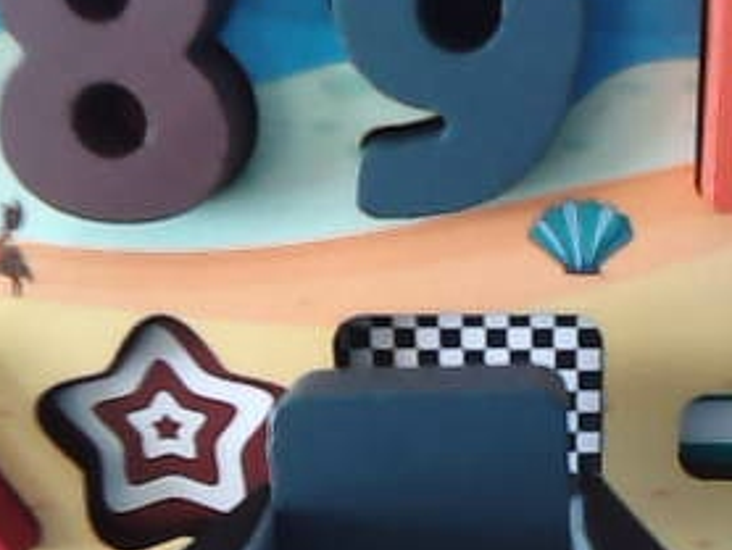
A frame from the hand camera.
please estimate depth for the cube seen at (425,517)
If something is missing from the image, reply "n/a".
The depth is 0.128 m.
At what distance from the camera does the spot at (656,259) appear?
The spot at (656,259) sits about 0.142 m away.
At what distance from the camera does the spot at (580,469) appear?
About 0.153 m from the camera.
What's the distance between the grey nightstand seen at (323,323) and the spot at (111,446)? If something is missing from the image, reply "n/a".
n/a
